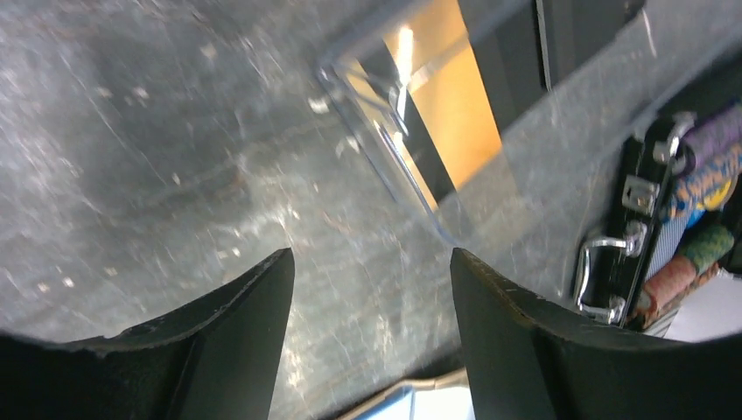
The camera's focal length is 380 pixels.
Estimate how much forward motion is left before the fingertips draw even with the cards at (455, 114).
63mm

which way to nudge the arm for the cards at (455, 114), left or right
right

